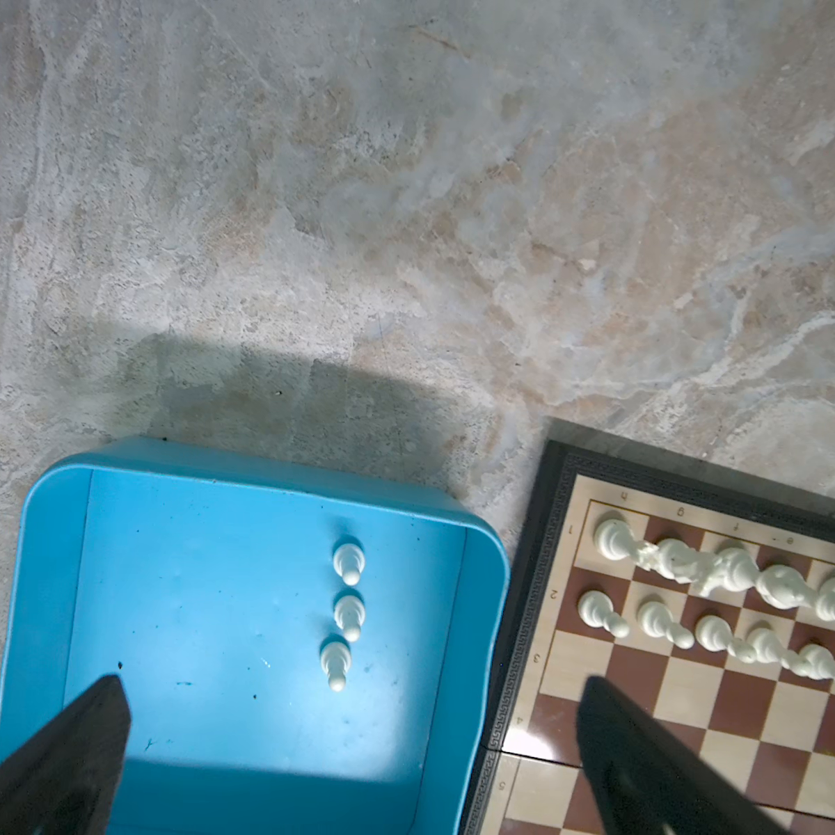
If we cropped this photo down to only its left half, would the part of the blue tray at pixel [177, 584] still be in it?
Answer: Yes.
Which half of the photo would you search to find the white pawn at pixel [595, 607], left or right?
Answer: Right.
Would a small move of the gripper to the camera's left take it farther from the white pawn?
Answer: Yes.
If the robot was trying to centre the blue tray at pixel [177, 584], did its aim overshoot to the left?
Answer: No.
